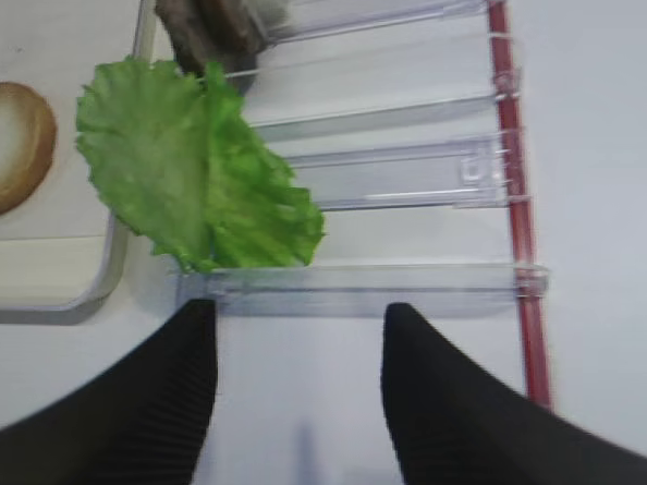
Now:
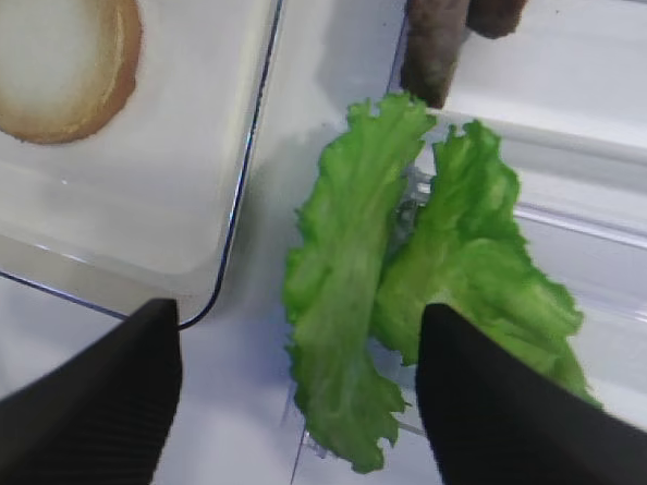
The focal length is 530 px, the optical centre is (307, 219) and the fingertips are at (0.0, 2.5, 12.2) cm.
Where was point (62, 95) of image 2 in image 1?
out of view
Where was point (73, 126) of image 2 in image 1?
[6, 190]
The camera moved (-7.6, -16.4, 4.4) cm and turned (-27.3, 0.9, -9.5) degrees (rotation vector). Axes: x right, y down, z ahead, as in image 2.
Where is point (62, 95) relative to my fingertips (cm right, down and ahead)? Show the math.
Same point in image 1: out of view, so can't triangulate
Estimated depth ≈ 24.5 cm
Right of the camera = (x - centre x) * depth / focal length = (62 - 307) * 24.5 / 530 = -11.3 cm
Down from the camera = (y - centre y) * depth / focal length = (95 - 219) * 24.5 / 530 = -5.7 cm
Offset = (right, down, depth) - fingertips = (-11.3, -5.7, 24.5) - (0.0, 2.5, 12.2) = (-11.3, -8.2, 12.3) cm
If I closed now, would that point be between the fingertips? no
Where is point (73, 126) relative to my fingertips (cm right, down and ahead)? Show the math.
Same point in image 1: (6, 190)
Lens distortion: small
Without the rotation = (6, 190) rotated by (27.3, -0.9, 9.5) degrees = (-29, -159)
Disparity in y = -159 - 126 = -285 px
Pixels from centre = -159 - 219 = -378 px
Depth = (focal length * move down - pixels from centre * move ahead) / disparity = (530 * (-16.4) - (-378) * 4.4) / (-285) = (-8692 - (-1663.2)) / (-285) = -7028.8 / (-285) = 24.7 cm
Right of the camera = (x - centre x) * depth / focal length = (73 - 307) * 24.7 / 530 = -10.9 cm
Down from the camera = (y - centre y) * depth / focal length = (126 - 219) * 24.7 / 530 = -4.3 cm
Offset = (right, down, depth) - fingertips = (-10.9, -4.3, 24.7) - (0.0, 2.5, 12.2) = (-10.9, -6.8, 12.5) cm
If I closed now, would that point be between the fingertips? no
